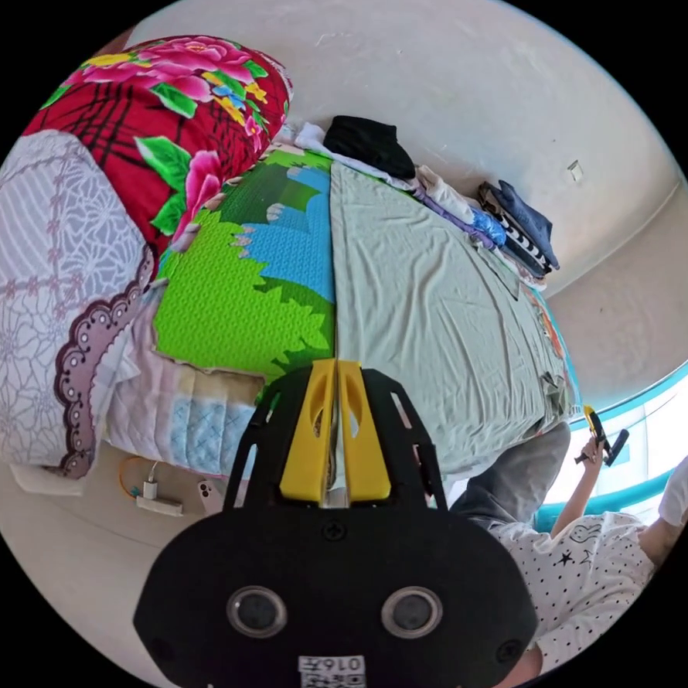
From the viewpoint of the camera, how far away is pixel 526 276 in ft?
2.879

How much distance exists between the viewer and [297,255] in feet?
0.877

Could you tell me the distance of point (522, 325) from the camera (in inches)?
22.61

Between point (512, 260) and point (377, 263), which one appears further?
point (512, 260)

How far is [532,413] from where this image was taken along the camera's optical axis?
1.259 ft

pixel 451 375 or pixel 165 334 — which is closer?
pixel 165 334

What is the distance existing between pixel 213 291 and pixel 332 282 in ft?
0.470

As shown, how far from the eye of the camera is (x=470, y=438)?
307mm

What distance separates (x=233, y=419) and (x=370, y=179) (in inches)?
27.98

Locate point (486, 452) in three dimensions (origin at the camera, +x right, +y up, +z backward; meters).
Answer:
(0.302, -0.223, -0.364)

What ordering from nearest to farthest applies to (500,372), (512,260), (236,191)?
(236,191)
(500,372)
(512,260)

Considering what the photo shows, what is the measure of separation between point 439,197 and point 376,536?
2.870ft

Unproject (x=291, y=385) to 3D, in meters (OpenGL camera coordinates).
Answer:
(-0.024, -0.019, -0.099)

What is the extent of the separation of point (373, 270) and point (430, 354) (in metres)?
0.153

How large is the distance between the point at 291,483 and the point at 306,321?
0.190 metres

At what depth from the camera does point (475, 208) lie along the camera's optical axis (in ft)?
2.265

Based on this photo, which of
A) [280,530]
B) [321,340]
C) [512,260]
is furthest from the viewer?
[512,260]

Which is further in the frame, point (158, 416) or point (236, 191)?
point (236, 191)

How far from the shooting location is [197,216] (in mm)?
217

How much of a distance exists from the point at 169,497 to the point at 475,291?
1167mm

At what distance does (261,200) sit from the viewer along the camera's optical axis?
28.9 cm

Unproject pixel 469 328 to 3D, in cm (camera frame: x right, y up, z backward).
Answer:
(24.5, 3.4, -38.5)

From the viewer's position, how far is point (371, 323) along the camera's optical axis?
274 millimetres
